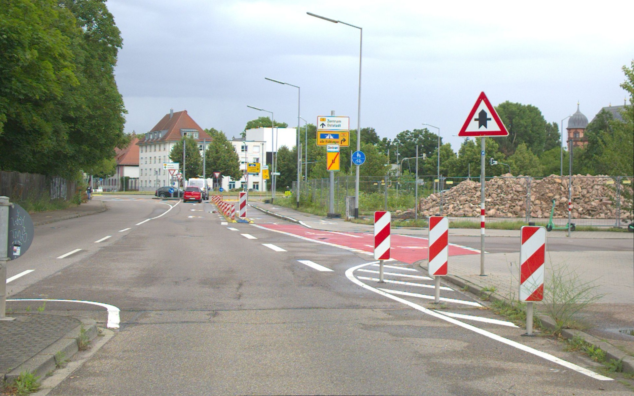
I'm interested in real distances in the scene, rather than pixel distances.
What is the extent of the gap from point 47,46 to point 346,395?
91.6 ft

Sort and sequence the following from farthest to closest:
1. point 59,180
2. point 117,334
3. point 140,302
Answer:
point 59,180 > point 140,302 > point 117,334

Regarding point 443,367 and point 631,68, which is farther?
point 631,68

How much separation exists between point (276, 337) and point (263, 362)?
1679 mm

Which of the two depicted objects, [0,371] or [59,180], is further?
[59,180]

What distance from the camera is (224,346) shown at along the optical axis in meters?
10.7

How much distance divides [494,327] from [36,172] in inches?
1880

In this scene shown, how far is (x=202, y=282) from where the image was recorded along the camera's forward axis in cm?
1720

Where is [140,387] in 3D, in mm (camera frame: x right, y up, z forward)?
(-1288, -1418, 8351)

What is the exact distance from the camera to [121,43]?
6492 centimetres

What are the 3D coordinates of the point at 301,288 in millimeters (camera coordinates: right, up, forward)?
(-197, -1386, 16704)

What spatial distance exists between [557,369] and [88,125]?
5326 centimetres

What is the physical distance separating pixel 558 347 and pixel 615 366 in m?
1.26

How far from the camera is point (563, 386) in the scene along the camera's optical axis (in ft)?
28.6

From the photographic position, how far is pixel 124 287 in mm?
16420

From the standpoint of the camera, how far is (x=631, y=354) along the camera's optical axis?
9754mm

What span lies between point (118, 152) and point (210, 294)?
60.0 m

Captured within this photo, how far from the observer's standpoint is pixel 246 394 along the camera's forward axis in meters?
8.22

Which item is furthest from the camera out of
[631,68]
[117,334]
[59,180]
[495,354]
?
[59,180]

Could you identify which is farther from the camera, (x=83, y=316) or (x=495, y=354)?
(x=83, y=316)

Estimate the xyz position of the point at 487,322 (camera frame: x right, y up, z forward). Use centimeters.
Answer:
(194, -143, 1267)

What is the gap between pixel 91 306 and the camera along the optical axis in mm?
13976

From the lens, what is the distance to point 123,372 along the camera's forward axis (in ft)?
29.8
